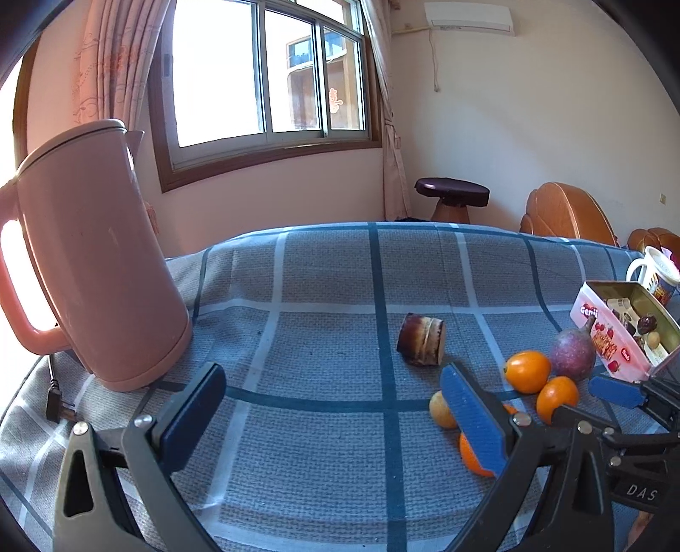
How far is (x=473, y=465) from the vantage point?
11.1cm

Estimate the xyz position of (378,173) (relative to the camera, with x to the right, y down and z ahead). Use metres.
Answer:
(0.391, -1.009, 2.048)

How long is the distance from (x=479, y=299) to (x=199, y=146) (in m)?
1.122

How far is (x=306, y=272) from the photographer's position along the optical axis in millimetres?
269

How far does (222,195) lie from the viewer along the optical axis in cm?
98.4

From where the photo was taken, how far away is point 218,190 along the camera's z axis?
95.8 cm

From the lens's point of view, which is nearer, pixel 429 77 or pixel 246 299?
pixel 246 299

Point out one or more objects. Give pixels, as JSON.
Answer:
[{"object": "orange", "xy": [472, 459]}, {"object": "white mug", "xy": [654, 271]}, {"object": "pink kettle", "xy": [94, 263]}]

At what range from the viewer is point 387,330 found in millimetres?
233

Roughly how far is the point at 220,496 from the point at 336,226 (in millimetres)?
289

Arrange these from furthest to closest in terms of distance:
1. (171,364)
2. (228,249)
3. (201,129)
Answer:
(201,129) → (228,249) → (171,364)

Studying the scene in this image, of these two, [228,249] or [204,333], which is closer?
[204,333]

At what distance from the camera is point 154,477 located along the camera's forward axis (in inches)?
1.60

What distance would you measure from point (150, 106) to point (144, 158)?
7.91 inches

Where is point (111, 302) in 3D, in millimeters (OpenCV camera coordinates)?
(-181, 10, 156)

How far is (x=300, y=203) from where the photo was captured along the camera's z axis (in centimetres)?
140.5

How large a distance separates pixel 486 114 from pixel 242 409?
255.7 cm

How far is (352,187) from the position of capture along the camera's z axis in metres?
1.792
